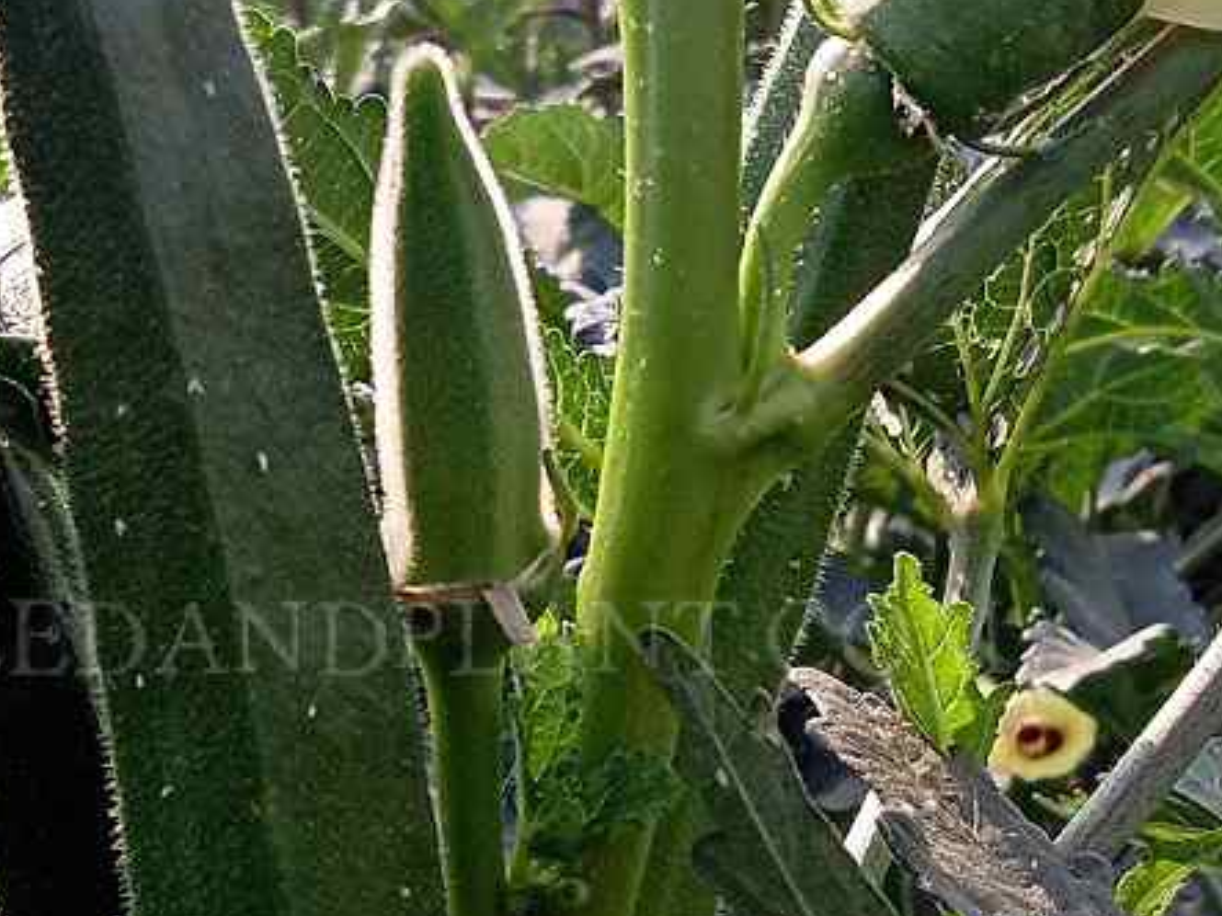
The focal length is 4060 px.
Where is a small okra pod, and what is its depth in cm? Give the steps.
Pixel: (453, 357)
Endpoints: (426, 48), (478, 594)
Apparent size = √((478 - 426)² + (594 - 48)²) = 548 px
True size ≈ 4.0 cm
Depth = focal length · true size / apparent size = 4060 · 4.0 / 548 = 29.6 cm
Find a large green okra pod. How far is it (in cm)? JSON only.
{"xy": [246, 831], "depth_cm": 28.2}
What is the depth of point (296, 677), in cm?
28.1
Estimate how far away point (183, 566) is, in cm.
28.1
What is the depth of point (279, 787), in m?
0.281
